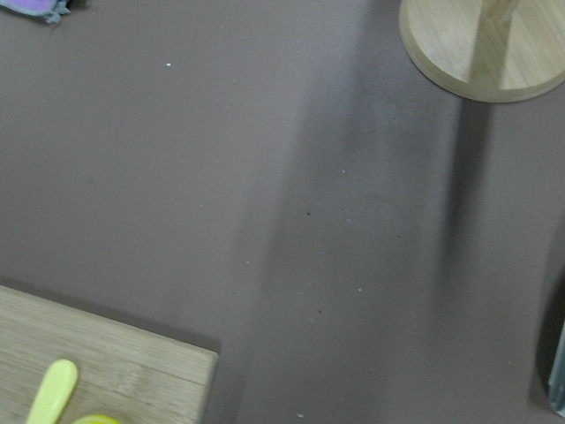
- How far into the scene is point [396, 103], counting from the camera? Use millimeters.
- About 332 mm from the camera.
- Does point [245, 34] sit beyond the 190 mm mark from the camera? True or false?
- True
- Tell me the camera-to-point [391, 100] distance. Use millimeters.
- 333 mm or so.
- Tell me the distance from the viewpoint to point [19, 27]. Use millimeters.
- Around 390 mm.
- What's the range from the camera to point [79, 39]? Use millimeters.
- Point [79, 39] sits about 380 mm away.
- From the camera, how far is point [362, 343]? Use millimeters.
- 290 mm or so.
